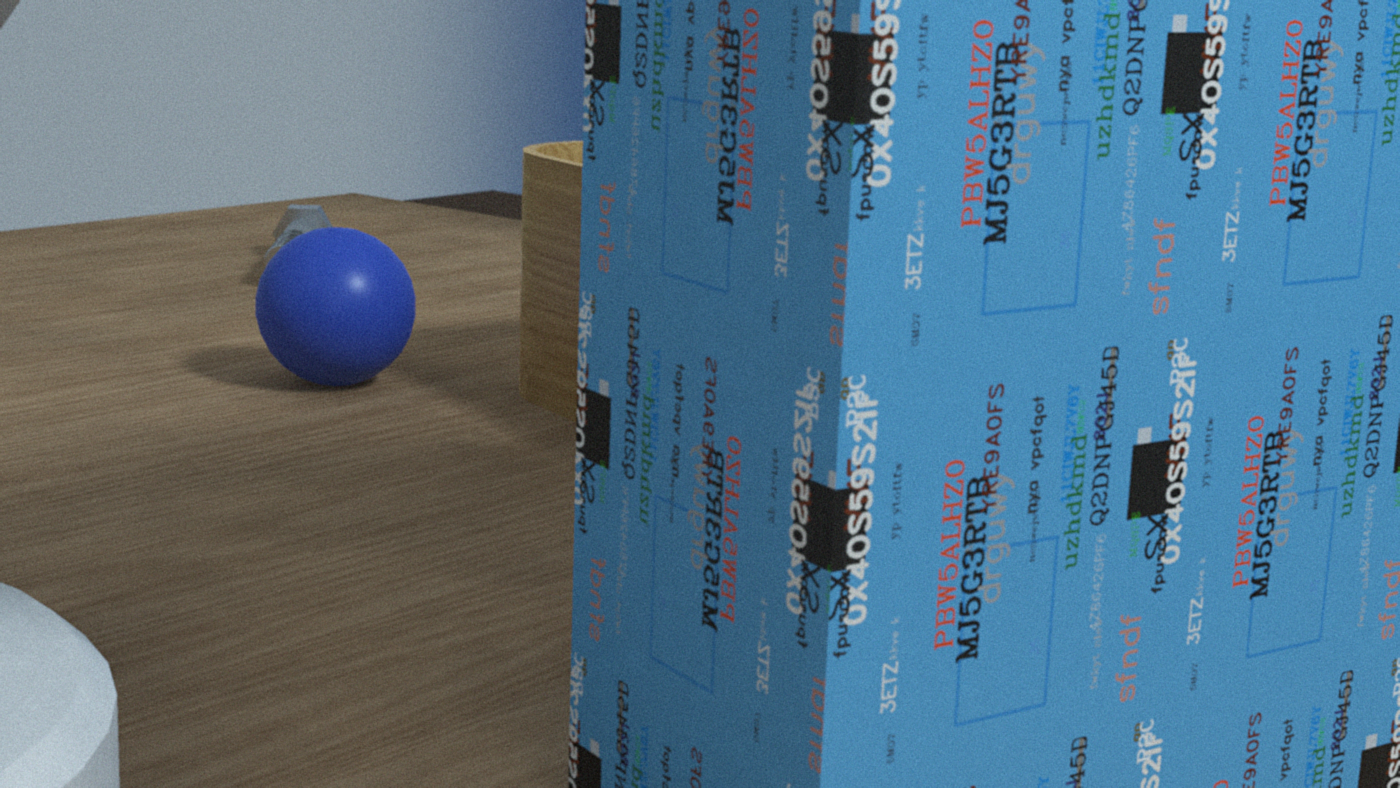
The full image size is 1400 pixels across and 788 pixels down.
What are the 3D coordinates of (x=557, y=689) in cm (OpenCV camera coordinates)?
(-2.4, 5.0, 36.2)

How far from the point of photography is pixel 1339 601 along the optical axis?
308 millimetres

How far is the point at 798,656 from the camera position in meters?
0.261

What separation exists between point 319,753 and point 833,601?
112 mm

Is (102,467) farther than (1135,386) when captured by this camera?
Yes

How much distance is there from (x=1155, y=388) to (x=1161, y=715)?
0.047 m

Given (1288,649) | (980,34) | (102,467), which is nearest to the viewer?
(980,34)

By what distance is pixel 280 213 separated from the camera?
2.872 feet

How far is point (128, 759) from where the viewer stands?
1.071 feet

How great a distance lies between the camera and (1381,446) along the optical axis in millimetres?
306

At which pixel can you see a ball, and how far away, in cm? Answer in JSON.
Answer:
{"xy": [335, 306], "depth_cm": 55.2}

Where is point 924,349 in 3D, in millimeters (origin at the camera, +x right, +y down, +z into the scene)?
(27, -5, 254)

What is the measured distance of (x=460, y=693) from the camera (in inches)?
14.11

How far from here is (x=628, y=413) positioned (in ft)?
0.950

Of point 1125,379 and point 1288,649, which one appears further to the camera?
point 1288,649

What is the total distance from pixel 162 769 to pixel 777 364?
0.418 feet

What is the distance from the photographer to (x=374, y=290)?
557 millimetres

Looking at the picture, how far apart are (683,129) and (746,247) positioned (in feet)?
0.065
